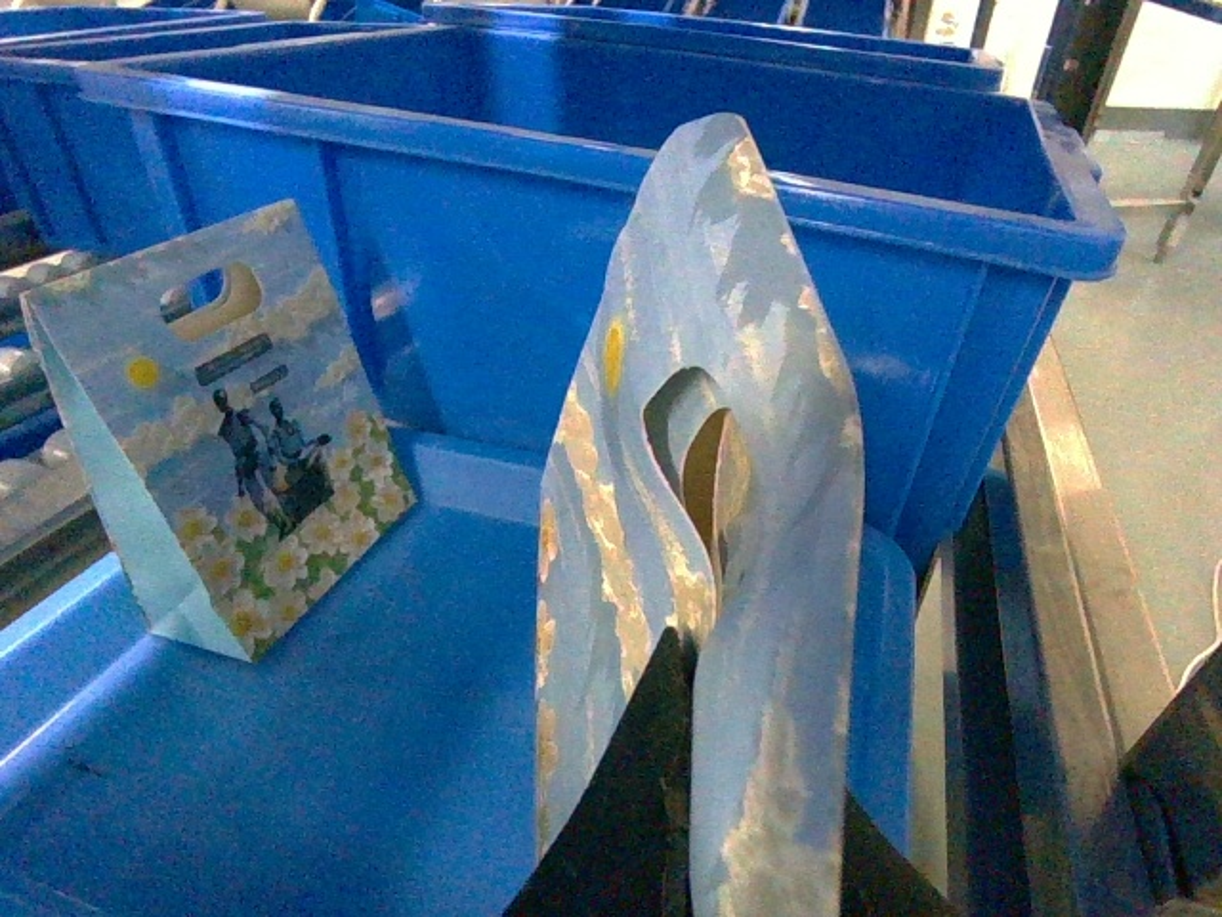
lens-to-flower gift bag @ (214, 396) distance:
28.5 cm
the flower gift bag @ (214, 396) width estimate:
12.0 cm
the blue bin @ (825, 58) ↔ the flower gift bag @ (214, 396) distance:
51.5 cm
